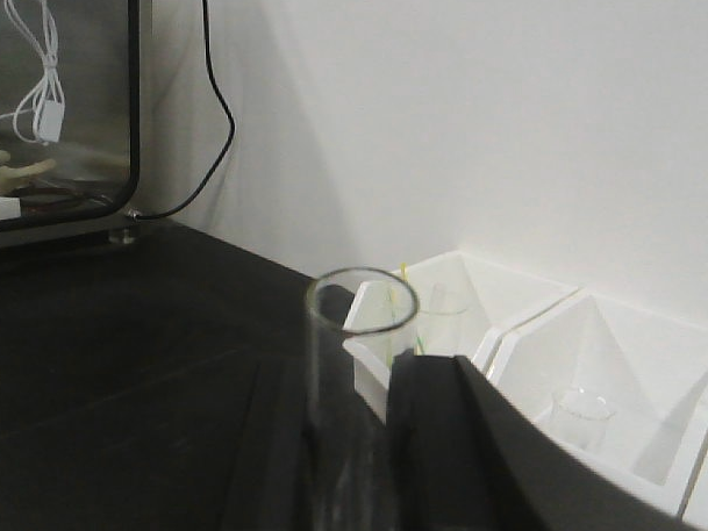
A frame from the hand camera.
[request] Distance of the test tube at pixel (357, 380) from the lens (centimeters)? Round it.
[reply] Around 10 cm.
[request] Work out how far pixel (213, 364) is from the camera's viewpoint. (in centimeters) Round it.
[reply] About 68 cm from the camera.
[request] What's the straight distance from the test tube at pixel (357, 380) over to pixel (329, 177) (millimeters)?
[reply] Best guess: 784 mm.
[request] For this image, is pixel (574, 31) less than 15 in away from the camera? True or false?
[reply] False.
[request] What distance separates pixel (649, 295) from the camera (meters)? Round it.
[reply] Pixel (649, 295) sits about 0.61 m away.
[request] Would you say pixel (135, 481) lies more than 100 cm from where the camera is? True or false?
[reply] False.
